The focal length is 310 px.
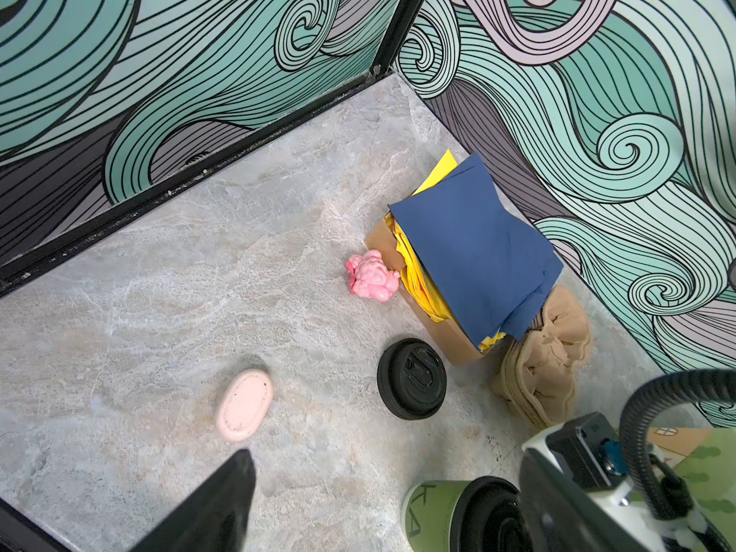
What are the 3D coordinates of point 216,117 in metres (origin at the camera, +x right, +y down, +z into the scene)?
(-0.184, -0.182, 0.400)

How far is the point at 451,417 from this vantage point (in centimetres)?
38.8

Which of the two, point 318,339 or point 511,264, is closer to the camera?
point 318,339

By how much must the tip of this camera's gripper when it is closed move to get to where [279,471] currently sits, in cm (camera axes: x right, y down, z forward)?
(-8.7, 11.9, 20.0)

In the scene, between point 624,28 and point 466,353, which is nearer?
point 466,353

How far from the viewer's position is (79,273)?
0.950 ft

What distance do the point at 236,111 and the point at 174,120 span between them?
90 mm

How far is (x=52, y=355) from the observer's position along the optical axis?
26.2 cm

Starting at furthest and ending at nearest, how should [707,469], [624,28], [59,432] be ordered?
[624,28] → [707,469] → [59,432]

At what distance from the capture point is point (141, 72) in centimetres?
28.9

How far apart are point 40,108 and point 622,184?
0.768m

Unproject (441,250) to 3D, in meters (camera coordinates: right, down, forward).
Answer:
(0.097, -0.030, 0.398)

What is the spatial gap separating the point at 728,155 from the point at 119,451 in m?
0.832

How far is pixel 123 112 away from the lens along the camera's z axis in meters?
0.301

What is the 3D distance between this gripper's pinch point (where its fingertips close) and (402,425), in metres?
0.290

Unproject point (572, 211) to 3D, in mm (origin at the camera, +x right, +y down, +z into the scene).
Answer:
(424, -124, 614)

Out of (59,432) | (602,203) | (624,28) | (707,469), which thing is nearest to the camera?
(59,432)

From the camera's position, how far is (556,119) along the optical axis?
1.781 feet

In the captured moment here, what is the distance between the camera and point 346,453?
1.056 feet

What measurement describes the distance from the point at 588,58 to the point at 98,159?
2.171ft

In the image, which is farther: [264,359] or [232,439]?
[264,359]

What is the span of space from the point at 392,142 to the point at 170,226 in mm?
356

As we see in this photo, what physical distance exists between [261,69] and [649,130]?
0.597 m

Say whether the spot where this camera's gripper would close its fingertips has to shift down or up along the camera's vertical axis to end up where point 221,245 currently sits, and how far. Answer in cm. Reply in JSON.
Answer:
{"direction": "up", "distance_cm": 8.3}

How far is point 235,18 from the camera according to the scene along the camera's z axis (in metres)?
0.325

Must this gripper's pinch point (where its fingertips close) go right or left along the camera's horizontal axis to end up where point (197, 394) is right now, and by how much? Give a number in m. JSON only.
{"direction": "left", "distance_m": 0.159}

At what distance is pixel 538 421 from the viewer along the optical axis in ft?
1.202
